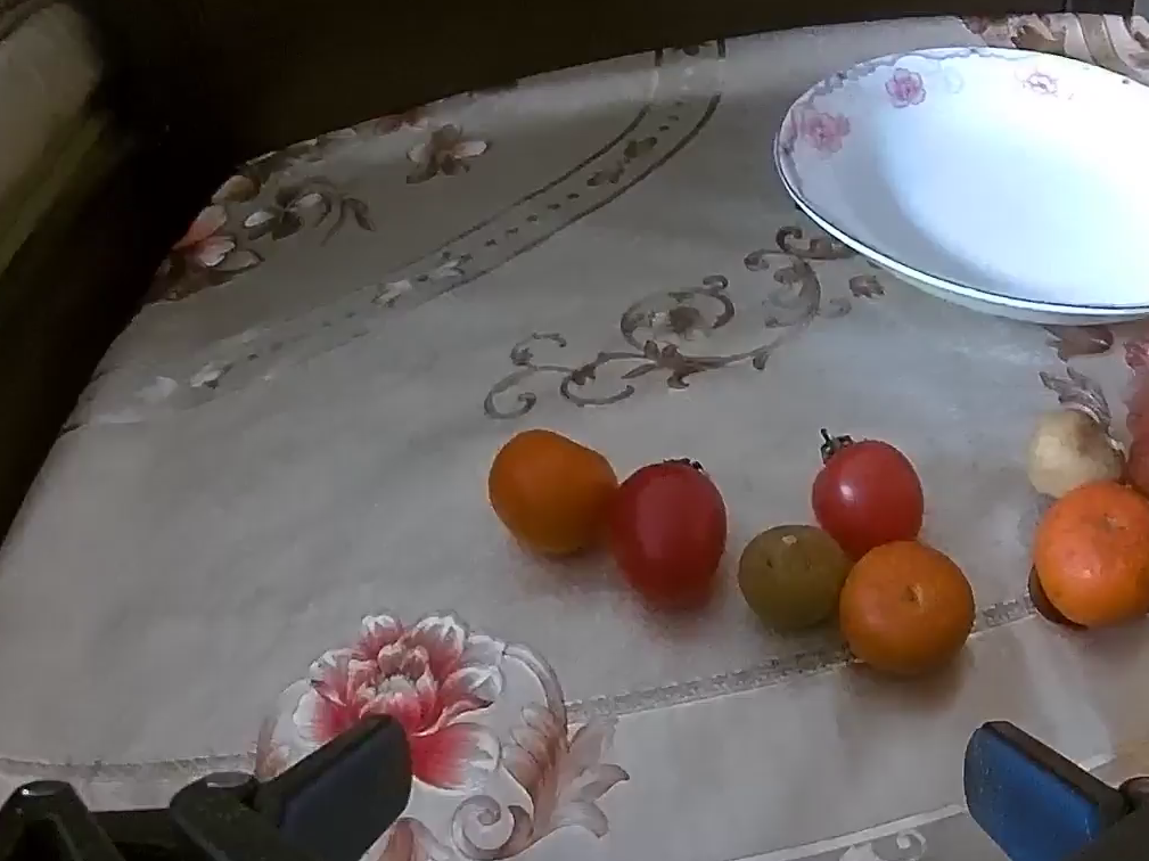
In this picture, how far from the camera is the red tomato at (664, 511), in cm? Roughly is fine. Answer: 20 centimetres
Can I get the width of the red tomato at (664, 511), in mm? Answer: 28 millimetres
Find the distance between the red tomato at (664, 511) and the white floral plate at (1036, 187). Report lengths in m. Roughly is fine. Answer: 0.21 metres
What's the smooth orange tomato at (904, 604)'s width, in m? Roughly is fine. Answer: 0.03 metres
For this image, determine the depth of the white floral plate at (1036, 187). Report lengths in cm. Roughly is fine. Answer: 30 centimetres
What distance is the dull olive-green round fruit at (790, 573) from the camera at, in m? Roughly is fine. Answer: 0.20 metres
